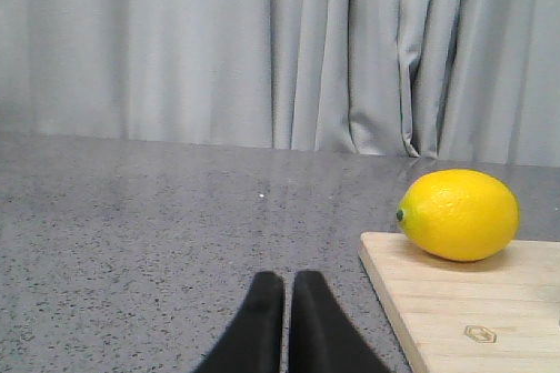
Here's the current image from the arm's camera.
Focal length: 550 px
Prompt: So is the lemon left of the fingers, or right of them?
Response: Right, I think.

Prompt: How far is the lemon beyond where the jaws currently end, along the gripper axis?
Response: Estimated 23.0 centimeters.

